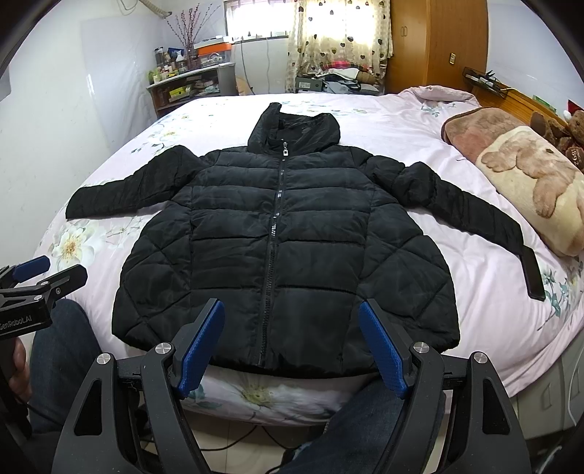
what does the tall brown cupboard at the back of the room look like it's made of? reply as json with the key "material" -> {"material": "wood"}
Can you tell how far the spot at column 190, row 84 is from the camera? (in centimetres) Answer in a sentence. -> Relative to the camera, the spot at column 190, row 84 sits at a depth of 146.4cm.
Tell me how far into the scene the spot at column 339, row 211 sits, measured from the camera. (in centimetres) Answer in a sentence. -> The spot at column 339, row 211 lies at roughly 35.9cm from the camera.
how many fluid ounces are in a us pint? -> 16 fluid ounces
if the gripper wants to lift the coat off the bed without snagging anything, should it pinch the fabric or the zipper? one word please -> fabric
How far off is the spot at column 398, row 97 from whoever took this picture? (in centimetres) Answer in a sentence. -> The distance from the camera to the spot at column 398, row 97 is 106.0cm.
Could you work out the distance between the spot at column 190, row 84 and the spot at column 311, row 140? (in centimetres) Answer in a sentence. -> From the spot at column 190, row 84 to the spot at column 311, row 140 it is 175.7cm.
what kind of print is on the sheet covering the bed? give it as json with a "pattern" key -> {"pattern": "floral"}
